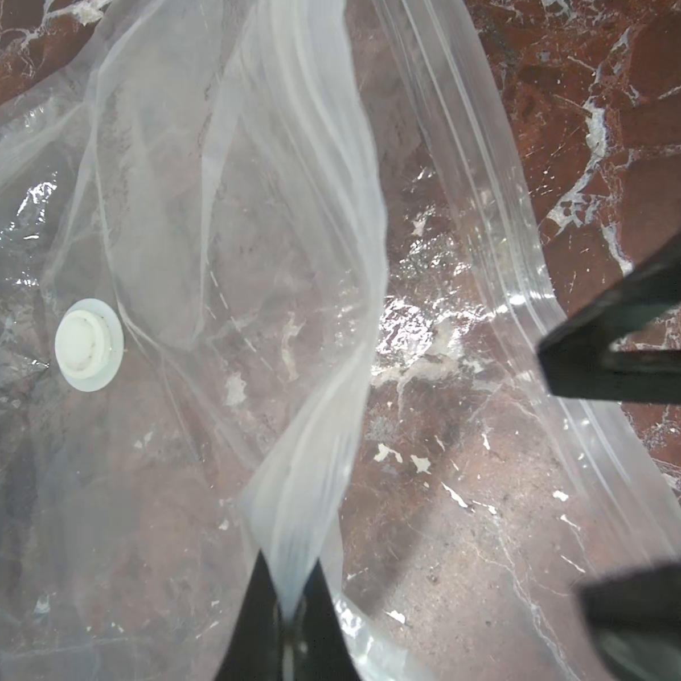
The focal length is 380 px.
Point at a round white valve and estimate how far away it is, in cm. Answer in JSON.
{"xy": [87, 333], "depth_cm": 25.1}
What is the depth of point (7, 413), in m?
0.250
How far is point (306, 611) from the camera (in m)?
0.069
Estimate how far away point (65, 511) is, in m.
0.239
